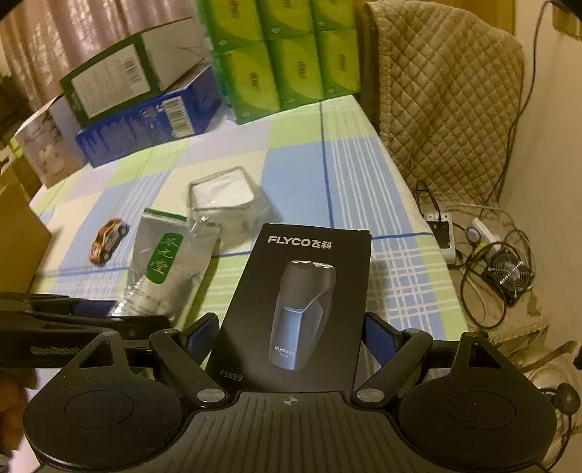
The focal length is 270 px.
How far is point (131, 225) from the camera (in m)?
0.30
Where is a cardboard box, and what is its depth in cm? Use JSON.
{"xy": [140, 66], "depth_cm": 30.5}
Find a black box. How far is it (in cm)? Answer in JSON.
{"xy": [290, 334], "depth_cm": 11.8}
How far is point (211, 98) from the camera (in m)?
0.44
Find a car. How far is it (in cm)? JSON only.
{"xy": [116, 229], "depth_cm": 28.1}
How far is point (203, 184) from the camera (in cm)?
24.7
